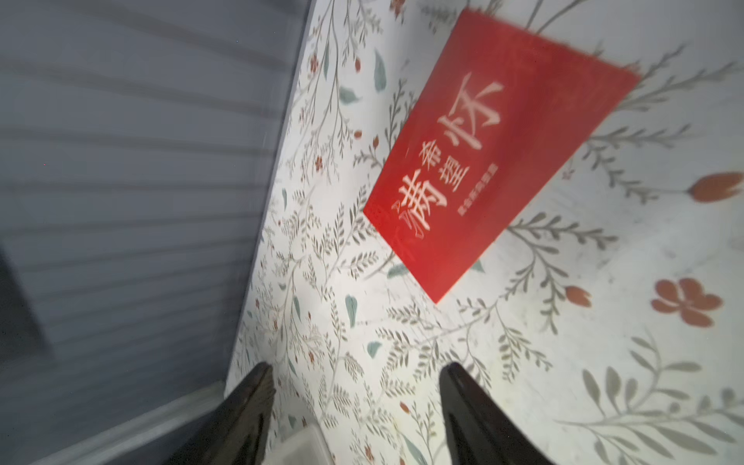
width across the red card:
9.0 cm
the red card depth from viewpoint:
12.8 cm
